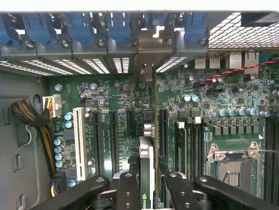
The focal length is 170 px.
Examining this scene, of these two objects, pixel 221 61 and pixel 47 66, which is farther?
pixel 221 61

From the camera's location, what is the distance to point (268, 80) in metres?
0.23

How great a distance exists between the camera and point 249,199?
0.261 ft

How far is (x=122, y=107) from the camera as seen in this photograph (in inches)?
8.49

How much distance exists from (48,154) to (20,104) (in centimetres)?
8.4

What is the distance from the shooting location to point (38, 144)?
0.19 metres

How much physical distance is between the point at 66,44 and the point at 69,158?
0.520ft

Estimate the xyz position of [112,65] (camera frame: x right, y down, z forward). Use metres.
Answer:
(-0.023, -0.035, 0.147)

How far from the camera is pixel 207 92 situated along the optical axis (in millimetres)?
220

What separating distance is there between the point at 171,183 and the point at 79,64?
0.354ft

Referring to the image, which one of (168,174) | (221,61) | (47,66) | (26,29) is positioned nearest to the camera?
(26,29)

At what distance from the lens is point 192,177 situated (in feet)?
0.74

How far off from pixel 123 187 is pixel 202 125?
152mm

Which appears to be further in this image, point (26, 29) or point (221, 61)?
point (221, 61)

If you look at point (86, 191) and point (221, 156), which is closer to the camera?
point (86, 191)

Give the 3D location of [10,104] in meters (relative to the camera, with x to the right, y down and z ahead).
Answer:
(-0.112, -0.002, 0.148)

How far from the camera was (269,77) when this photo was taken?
0.23 metres

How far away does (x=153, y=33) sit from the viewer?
104mm

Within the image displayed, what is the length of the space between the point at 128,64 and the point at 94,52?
44 mm

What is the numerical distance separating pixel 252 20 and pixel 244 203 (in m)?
0.09

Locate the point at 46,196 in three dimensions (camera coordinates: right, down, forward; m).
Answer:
(-0.110, 0.107, 0.203)

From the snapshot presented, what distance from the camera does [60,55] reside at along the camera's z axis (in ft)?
0.34

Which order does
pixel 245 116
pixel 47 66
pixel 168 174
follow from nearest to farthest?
1. pixel 168 174
2. pixel 47 66
3. pixel 245 116
